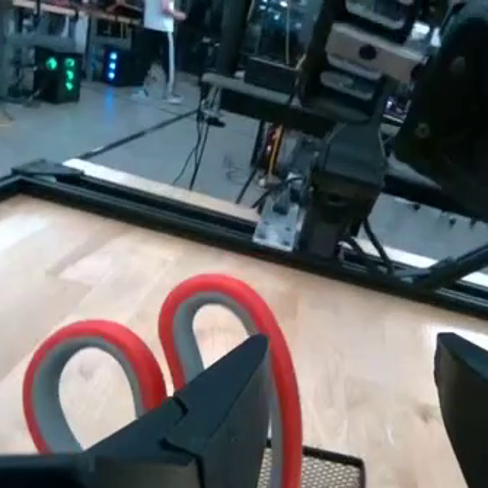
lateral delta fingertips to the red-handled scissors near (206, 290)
Left: 1.4 in
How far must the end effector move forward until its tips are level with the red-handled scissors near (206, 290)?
About 0.6 in
